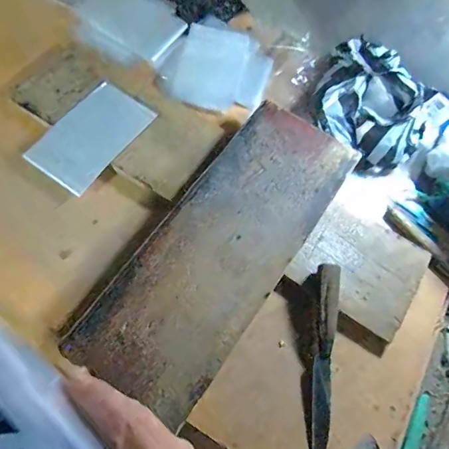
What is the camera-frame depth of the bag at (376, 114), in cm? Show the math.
Edge pixels: (331, 53), (415, 150)
Actual size across the line of sight: about 21.5 cm
Size in the image = sqrt((415 - 331)^2 + (150 - 53)^2) = 128 px
Focal length: about 400 px
Distance = focal length * actual size / size in the image = 400 * 21.5 / 128 = 67.2 cm
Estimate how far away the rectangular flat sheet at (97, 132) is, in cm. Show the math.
Edge pixels: (128, 95), (49, 177)
Actual size across the line of sight: about 17.8 cm
Size in the image = sqrt((128 - 49)^2 + (177 - 95)^2) = 114 px
Distance = focal length * actual size / size in the image = 400 * 17.8 / 114 = 62.5 cm
